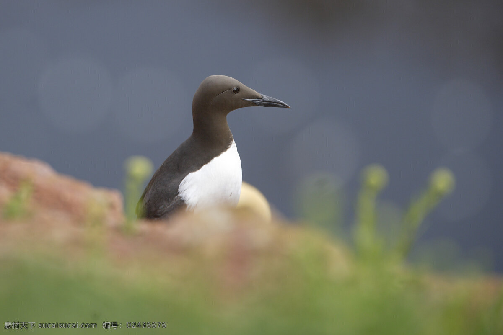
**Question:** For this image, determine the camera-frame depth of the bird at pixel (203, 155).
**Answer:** Roughly 80.1 cm.

